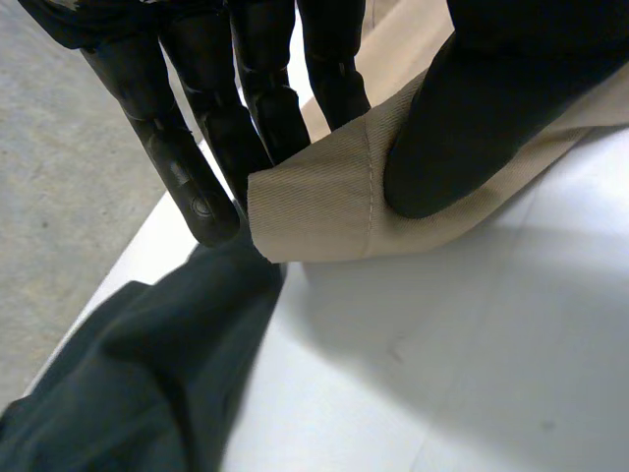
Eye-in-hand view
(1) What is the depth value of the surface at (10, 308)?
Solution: 489 millimetres.
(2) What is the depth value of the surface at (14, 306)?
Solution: 492 millimetres.
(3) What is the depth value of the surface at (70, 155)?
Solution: 506 millimetres.
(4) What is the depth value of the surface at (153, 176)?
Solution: 566 millimetres.
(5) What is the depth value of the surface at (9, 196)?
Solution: 475 millimetres.
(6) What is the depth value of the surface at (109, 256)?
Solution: 546 millimetres.
